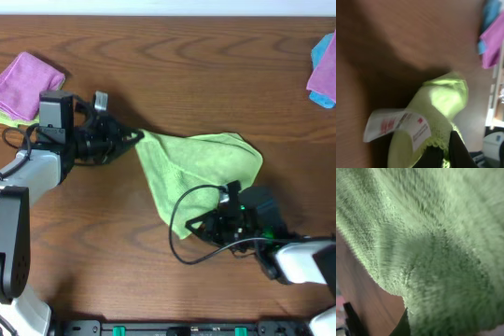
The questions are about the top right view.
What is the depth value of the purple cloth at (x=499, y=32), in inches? approx. 18.1 inches
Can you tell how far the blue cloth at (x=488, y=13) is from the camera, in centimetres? approx. 44.2 centimetres
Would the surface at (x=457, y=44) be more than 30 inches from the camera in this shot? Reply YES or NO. NO
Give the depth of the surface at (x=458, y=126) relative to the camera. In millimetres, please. approx. 419 millimetres
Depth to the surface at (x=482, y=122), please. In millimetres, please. approx. 771 millimetres
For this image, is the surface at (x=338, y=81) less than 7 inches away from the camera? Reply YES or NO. YES
